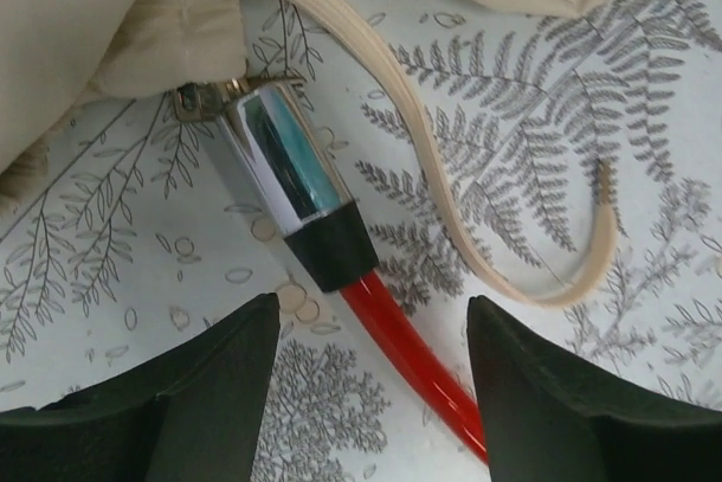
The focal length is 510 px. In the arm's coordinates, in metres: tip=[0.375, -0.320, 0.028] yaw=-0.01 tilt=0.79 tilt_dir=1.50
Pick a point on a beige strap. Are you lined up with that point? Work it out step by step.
Beige strap: at (348, 23)
Going straight down, the gripper lands at: (372, 298)
Offset right in the image ≈ -0.007 m
Offset up in the image ≈ 0.080 m
Image right, in the arm's axes = (cos(yaw), sin(yaw)) = (cos(-0.01), sin(-0.01)) = (1.000, -0.010)
Image up, in the arm's axes = (-sin(yaw), cos(yaw)) = (0.010, 1.000)
Move = offset right × image right + offset up × image up = -0.007 × (1.000, -0.010) + 0.080 × (0.010, 1.000) = (-0.006, 0.080) m
Goal = tip + move = (0.375, -0.320) + (-0.006, 0.080) = (0.369, -0.240) m
Distance to move = √((-0.006)² + 0.080²) = 0.080 m
Lined up (within 0.02 m)? 0.080 ≥ 0.02, so no
